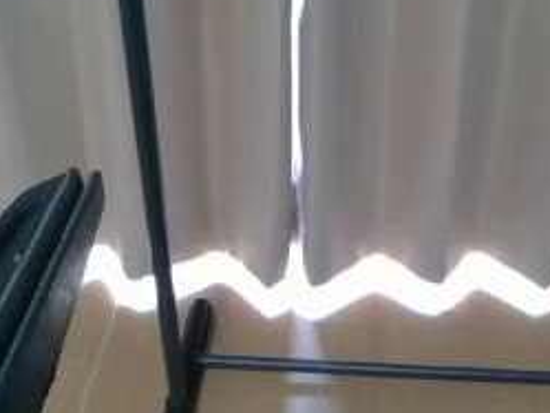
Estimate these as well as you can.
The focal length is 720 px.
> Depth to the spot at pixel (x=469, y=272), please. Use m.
Estimated at 1.118 metres.
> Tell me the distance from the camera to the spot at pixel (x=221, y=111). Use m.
It's 1.008 metres away.
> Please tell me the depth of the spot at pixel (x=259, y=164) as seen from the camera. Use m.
Approximately 1.028 metres.
